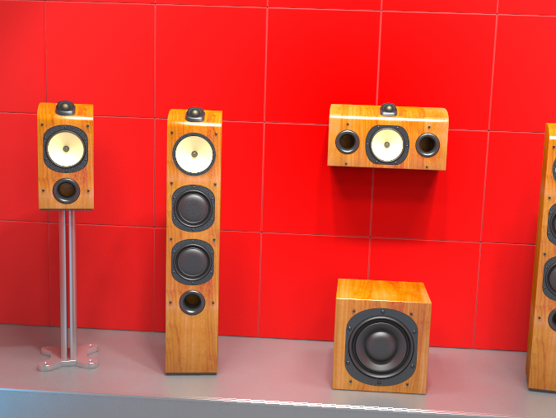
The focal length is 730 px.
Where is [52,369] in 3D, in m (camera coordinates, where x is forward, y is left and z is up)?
(2.93, 0.89, -0.64)

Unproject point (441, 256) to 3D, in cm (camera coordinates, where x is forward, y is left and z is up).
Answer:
(328, -75, -22)

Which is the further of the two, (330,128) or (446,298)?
(446,298)

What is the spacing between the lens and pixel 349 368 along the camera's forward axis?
2761 millimetres

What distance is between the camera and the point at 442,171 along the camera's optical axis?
3239mm

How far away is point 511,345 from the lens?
3297 mm

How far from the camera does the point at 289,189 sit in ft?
10.9

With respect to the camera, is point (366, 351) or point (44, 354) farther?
point (44, 354)

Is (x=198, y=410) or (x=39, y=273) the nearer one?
(x=198, y=410)

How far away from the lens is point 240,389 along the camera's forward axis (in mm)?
2761

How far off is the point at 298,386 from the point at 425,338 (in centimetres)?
52

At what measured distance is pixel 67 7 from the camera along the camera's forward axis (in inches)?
131

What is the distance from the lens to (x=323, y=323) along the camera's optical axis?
338 cm

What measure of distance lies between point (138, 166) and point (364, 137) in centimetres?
106

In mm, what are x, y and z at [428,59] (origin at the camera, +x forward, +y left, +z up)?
(3189, -661, 653)

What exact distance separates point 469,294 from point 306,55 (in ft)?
4.29

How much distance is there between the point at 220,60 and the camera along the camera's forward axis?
3.29 meters

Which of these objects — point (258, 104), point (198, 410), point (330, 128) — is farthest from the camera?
point (258, 104)

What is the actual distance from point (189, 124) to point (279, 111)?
2.03ft

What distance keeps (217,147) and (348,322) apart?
0.83 meters

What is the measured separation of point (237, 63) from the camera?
3280 mm

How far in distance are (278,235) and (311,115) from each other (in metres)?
0.57

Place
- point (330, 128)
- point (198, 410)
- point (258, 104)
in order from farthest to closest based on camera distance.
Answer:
1. point (258, 104)
2. point (330, 128)
3. point (198, 410)
